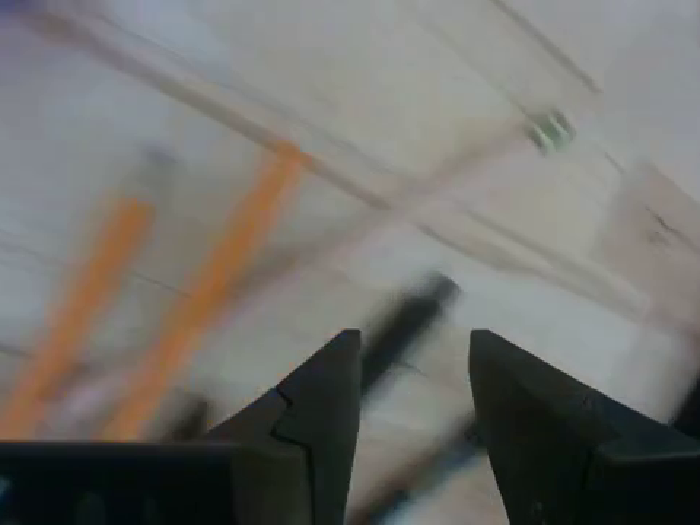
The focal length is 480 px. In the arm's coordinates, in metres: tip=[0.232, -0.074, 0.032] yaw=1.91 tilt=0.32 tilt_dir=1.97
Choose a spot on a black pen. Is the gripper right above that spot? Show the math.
Black pen: at (400, 331)
Where the gripper would land: (358, 274)
Gap right in the image ≈ 0.014 m
Gap up in the image ≈ -0.022 m
Image right, in the arm's axes = (cos(yaw), sin(yaw)) = (cos(1.91), sin(1.91)) = (-0.333, 0.943)
Image up, in the arm's axes = (-sin(yaw), cos(yaw)) = (-0.943, -0.333)
Move = gap right × image right + gap up × image up = 0.014 × (-0.333, 0.943) + (-0.022) × (-0.943, -0.333) = (0.016, 0.021) m
Target = tip + move = (0.232, -0.074) + (0.016, 0.021) = (0.248, -0.053) m
Length of the move = √(0.016² + 0.021²) = 0.026 m
Lined up (within 0.02 m)? 0.026 ≥ 0.02, so no
